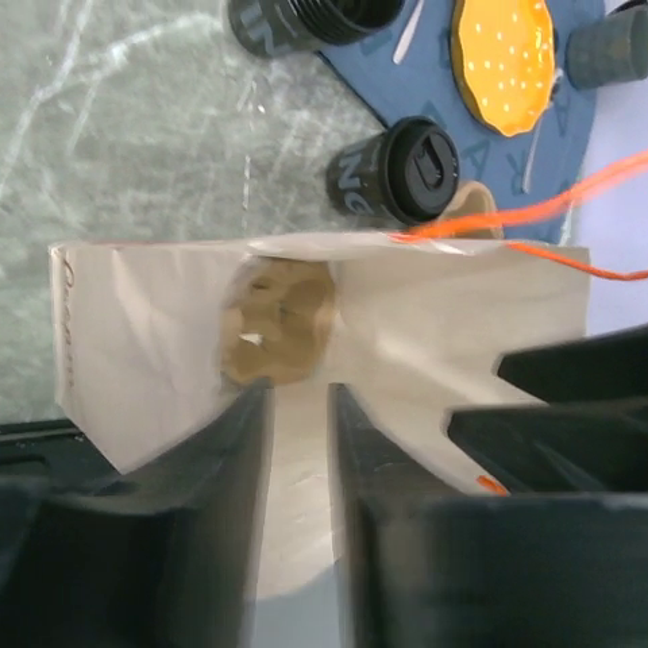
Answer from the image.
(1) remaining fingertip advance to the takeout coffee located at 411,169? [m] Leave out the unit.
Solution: 0.283
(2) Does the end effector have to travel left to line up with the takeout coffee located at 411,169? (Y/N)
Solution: N
